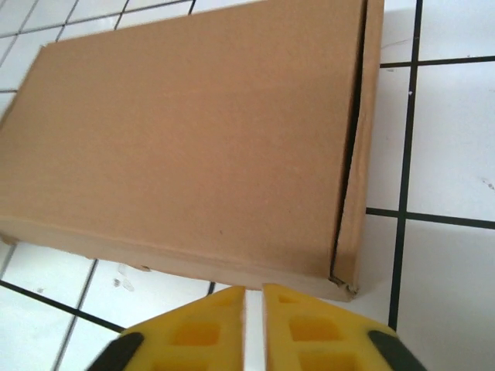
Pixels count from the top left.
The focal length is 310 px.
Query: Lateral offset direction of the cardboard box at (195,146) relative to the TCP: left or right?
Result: left
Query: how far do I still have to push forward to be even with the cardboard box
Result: 9 centimetres
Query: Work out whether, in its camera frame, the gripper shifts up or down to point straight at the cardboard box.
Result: up
